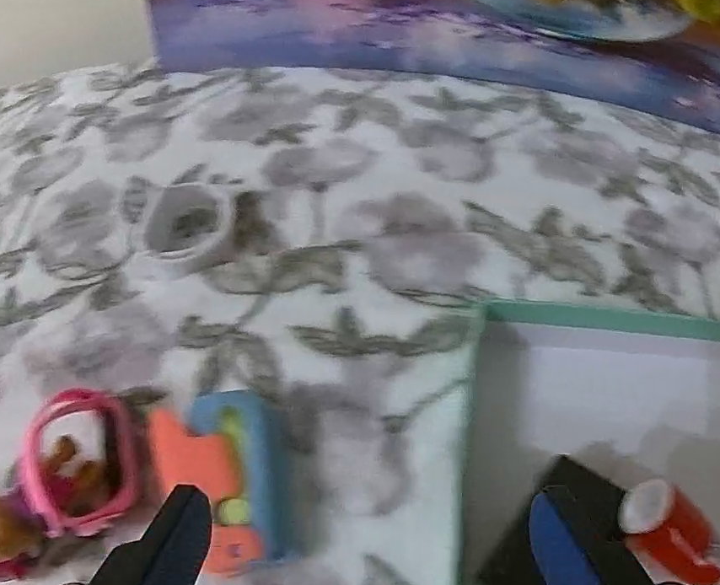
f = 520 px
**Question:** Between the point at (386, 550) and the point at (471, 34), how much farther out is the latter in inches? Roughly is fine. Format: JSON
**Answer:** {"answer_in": 6}

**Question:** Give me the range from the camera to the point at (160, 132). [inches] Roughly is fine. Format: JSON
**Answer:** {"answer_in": 13}

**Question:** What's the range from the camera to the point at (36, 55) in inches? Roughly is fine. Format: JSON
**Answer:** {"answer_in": 16}

